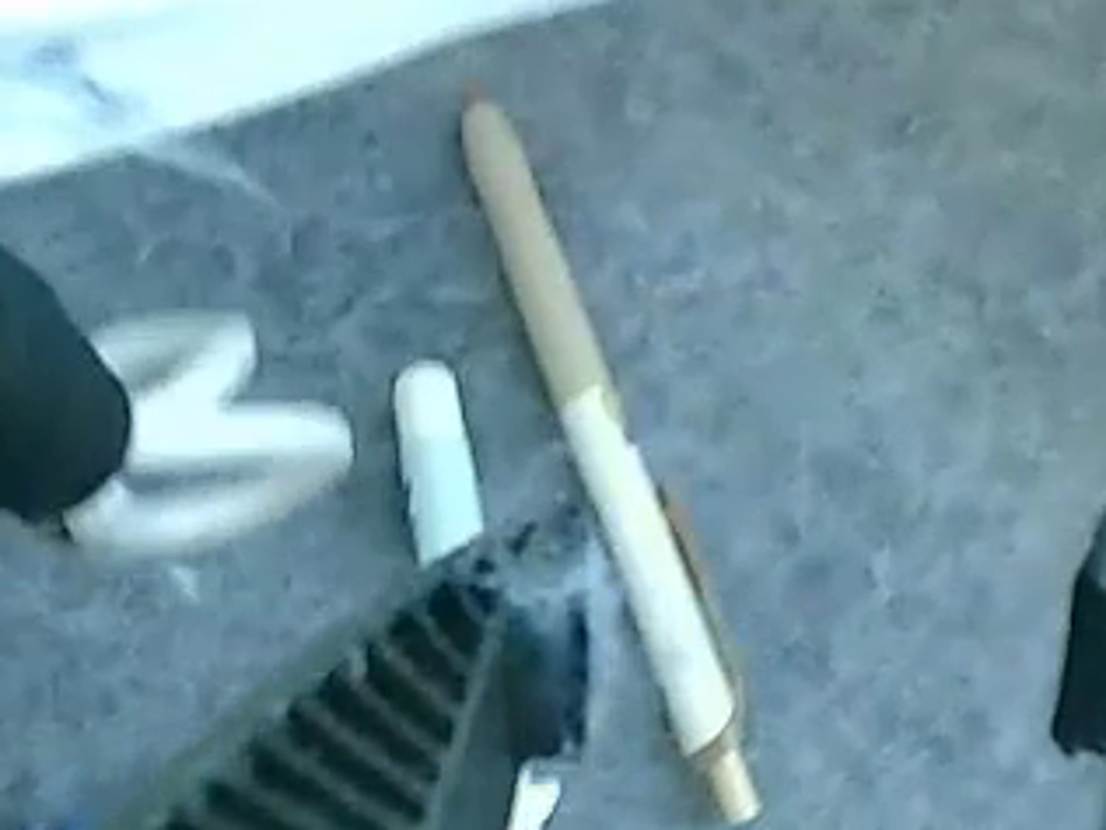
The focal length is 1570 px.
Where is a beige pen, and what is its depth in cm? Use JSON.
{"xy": [684, 646], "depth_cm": 26.7}
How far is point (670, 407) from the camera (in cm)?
28.8
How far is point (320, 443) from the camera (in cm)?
27.7
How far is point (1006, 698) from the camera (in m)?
0.275
